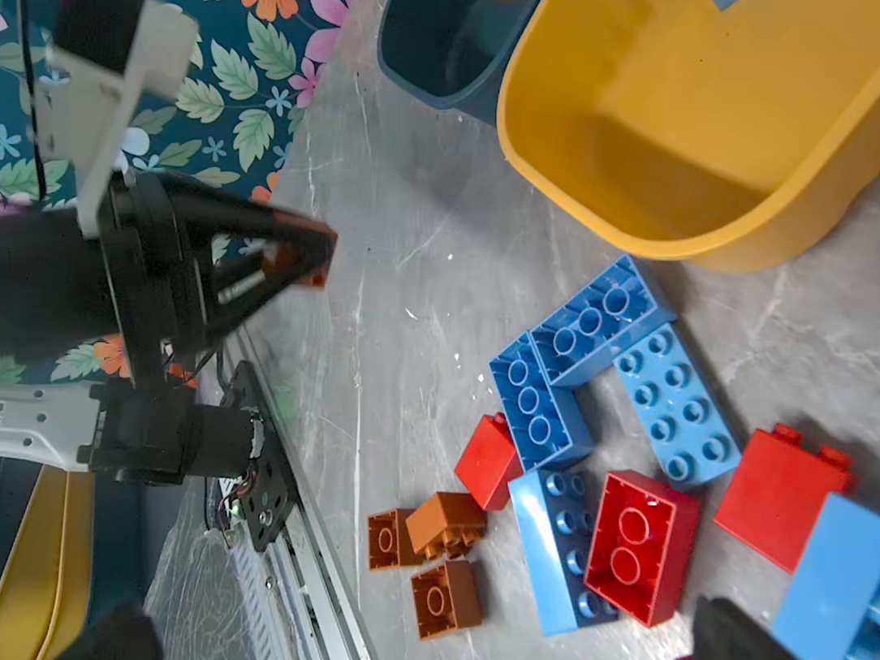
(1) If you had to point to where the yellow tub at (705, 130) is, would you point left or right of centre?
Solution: right
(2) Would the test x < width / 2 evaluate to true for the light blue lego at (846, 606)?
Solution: no
